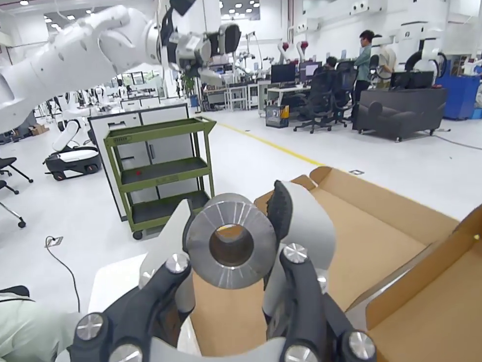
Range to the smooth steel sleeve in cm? 10.8 cm
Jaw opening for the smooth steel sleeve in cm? 4.1 cm
